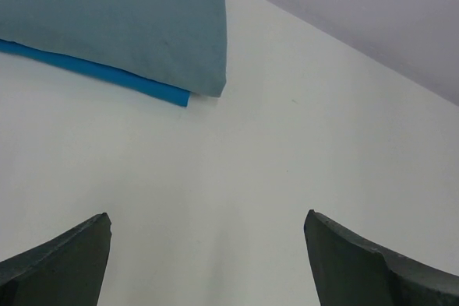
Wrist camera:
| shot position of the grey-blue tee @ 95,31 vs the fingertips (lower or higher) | higher |
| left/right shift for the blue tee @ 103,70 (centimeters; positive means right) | -11 |
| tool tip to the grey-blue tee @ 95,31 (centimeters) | 26 |
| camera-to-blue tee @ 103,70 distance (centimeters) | 35 |
